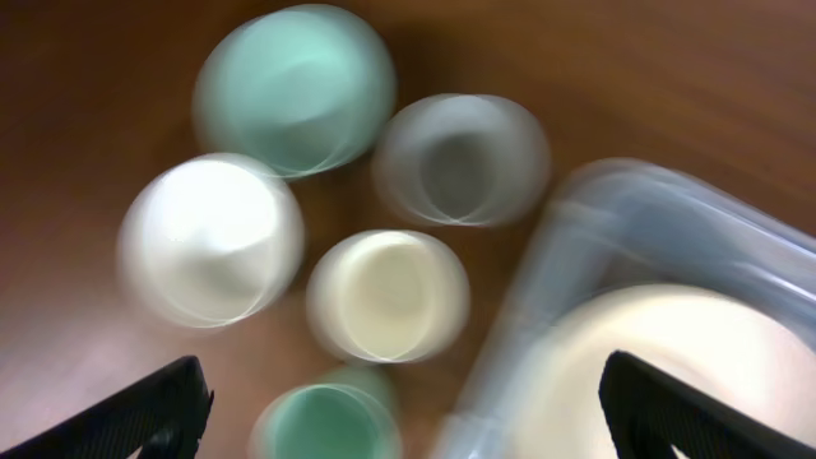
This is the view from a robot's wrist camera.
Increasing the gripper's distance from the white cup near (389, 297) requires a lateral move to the right.
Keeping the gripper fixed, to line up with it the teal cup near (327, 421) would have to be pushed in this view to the right.
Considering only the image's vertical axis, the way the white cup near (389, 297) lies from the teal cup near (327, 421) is up.
